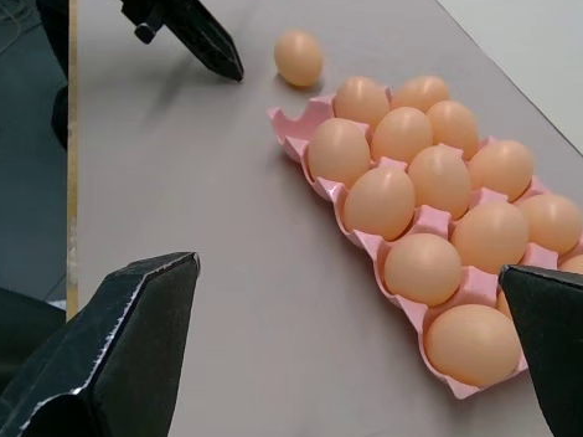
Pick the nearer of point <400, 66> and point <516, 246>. point <516, 246>
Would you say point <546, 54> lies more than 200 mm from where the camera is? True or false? true
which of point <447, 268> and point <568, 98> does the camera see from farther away point <568, 98>
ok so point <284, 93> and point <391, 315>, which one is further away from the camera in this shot point <284, 93>
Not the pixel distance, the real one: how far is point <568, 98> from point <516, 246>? 255 mm
